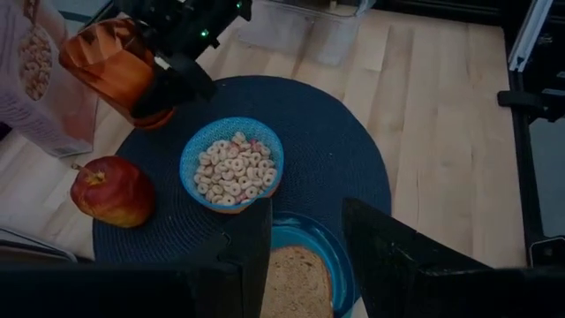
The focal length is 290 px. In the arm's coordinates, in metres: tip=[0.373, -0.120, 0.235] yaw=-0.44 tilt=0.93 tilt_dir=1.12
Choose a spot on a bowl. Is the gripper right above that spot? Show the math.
Bowl: at (233, 164)
Where the gripper would land: (291, 299)
Gap right in the picture ≈ -0.068 m
Gap up in the picture ≈ 0.137 m
Picture right, in the arm's axes = (cos(yaw), sin(yaw)) = (cos(-0.44), sin(-0.44)) = (0.905, -0.426)
Picture up, in the arm's axes = (-sin(yaw), cos(yaw)) = (0.426, 0.905)
Move = gap right * picture right + gap up * picture up = -0.068 * (0.905, -0.426) + 0.137 * (0.426, 0.905) = (-0.003, 0.153) m
Target = tip + move = (0.373, -0.120) + (-0.003, 0.153) = (0.370, 0.033) m
Length of the move = sqrt((-0.003)^2 + 0.153^2) = 0.153 m
Lined up (within 0.02 m)? 0.153 >= 0.02, so no
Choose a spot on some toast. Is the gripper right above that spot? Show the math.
Toast: at (297, 283)
Where the gripper would land: (291, 299)
Gap right in the picture ≈ 0.006 m
Gap up in the picture ≈ 0.016 m
Picture right, in the arm's axes = (cos(yaw), sin(yaw)) = (cos(-0.44), sin(-0.44)) = (0.905, -0.426)
Picture up, in the arm's axes = (-sin(yaw), cos(yaw)) = (0.426, 0.905)
Move = gap right * picture right + gap up * picture up = 0.006 * (0.905, -0.426) + 0.016 * (0.426, 0.905) = (0.012, 0.012) m
Target = tip + move = (0.373, -0.120) + (0.012, 0.012) = (0.385, -0.108) m
Length of the move = sqrt(0.012^2 + 0.012^2) = 0.017 m
Lined up (within 0.02 m)? 0.017 < 0.02, so yes
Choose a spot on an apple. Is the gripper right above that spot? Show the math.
Apple: at (112, 191)
Where the gripper would land: (291, 299)
Gap right in the picture ≈ -0.186 m
Gap up in the picture ≈ 0.092 m
Picture right, in the arm's axes = (cos(yaw), sin(yaw)) = (cos(-0.44), sin(-0.44)) = (0.905, -0.426)
Picture up, in the arm's axes = (-sin(yaw), cos(yaw)) = (0.426, 0.905)
Move = gap right * picture right + gap up * picture up = -0.186 * (0.905, -0.426) + 0.092 * (0.426, 0.905) = (-0.129, 0.162) m
Target = tip + move = (0.373, -0.120) + (-0.129, 0.162) = (0.244, 0.042) m
Length of the move = sqrt((-0.129)^2 + 0.162^2) = 0.207 m
Lined up (within 0.02 m)? 0.207 >= 0.02, so no
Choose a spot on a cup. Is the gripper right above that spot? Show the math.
Cup: at (109, 64)
Where the gripper would land: (291, 299)
Gap right in the picture ≈ -0.201 m
Gap up in the picture ≈ 0.215 m
Picture right, in the arm's axes = (cos(yaw), sin(yaw)) = (cos(-0.44), sin(-0.44)) = (0.905, -0.426)
Picture up, in the arm's axes = (-sin(yaw), cos(yaw)) = (0.426, 0.905)
Move = gap right * picture right + gap up * picture up = -0.201 * (0.905, -0.426) + 0.215 * (0.426, 0.905) = (-0.090, 0.280) m
Target = tip + move = (0.373, -0.120) + (-0.090, 0.280) = (0.283, 0.160) m
Length of the move = sqrt((-0.090)^2 + 0.280^2) = 0.294 m
Lined up (within 0.02 m)? 0.294 >= 0.02, so no
